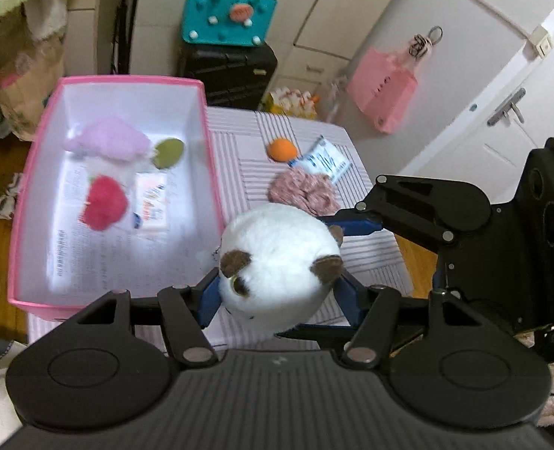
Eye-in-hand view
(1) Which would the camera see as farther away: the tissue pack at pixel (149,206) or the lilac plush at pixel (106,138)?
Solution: tissue pack
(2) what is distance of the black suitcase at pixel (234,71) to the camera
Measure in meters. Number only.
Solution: 0.849
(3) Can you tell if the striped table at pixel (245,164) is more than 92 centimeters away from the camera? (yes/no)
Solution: No.
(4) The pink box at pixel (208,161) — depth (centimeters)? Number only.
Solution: 28.6
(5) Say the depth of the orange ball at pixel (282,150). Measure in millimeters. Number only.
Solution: 439
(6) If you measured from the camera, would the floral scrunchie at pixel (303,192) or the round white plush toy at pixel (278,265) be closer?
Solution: round white plush toy
